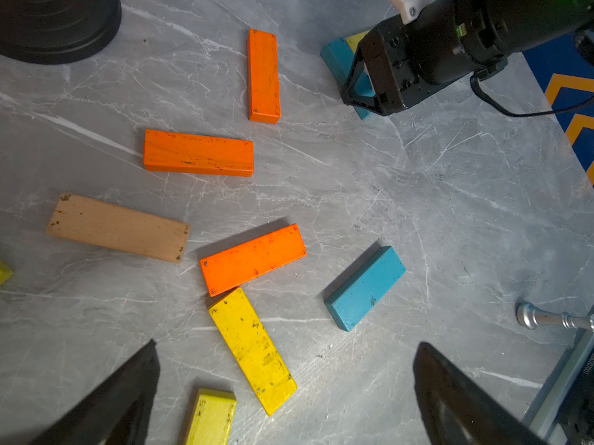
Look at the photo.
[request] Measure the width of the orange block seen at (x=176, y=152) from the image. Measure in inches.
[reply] 1.2 in
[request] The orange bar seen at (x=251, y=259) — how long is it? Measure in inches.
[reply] 3.5 in
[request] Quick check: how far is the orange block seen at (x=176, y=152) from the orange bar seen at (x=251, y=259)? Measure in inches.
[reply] 4.1 in
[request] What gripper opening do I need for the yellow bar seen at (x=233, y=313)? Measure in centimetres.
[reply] 2.9 cm
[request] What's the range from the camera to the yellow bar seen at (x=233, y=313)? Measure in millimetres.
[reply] 206 mm
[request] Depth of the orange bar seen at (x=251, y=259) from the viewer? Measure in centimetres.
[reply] 22.0 cm
